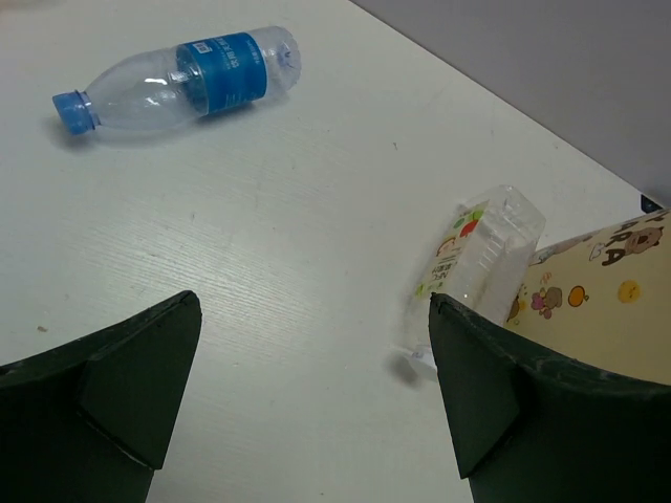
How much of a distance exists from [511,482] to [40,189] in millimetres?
396

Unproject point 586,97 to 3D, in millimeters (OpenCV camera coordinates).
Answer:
(361, -220, 568)

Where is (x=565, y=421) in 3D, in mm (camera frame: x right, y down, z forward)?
(36, 25, 62)

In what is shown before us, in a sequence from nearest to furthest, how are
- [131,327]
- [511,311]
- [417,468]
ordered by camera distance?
[131,327] < [417,468] < [511,311]

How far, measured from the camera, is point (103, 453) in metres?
0.088

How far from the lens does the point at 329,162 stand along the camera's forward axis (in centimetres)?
46.3

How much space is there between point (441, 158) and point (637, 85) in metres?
0.274

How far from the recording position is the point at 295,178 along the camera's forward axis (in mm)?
441

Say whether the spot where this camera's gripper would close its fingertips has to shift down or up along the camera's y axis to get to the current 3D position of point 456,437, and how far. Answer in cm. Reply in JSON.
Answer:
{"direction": "down", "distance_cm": 3.4}

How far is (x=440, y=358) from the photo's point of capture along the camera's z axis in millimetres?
132

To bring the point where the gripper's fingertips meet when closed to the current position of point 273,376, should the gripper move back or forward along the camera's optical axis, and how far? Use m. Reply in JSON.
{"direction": "forward", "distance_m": 0.236}

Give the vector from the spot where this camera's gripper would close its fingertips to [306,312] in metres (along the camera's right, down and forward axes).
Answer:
(-0.016, 0.041, 0.264)

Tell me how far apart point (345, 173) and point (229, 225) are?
0.489 ft

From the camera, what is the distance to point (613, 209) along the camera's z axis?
66.3 centimetres

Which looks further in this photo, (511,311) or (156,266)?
(511,311)

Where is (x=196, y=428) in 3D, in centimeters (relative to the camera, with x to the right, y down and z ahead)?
(-11.2, 14.8, 35.0)

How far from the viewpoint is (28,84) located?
14.10 inches

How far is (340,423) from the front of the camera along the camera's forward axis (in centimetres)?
40.1

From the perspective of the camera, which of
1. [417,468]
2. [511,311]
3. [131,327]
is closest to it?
[131,327]

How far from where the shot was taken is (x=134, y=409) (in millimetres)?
101

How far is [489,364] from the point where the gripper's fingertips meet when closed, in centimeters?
7.2

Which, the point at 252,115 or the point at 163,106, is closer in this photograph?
the point at 163,106

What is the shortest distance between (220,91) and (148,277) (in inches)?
7.14

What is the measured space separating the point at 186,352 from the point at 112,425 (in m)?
0.046

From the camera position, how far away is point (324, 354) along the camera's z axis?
41.1cm

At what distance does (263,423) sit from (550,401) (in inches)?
13.64

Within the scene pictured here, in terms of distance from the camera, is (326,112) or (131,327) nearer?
(131,327)
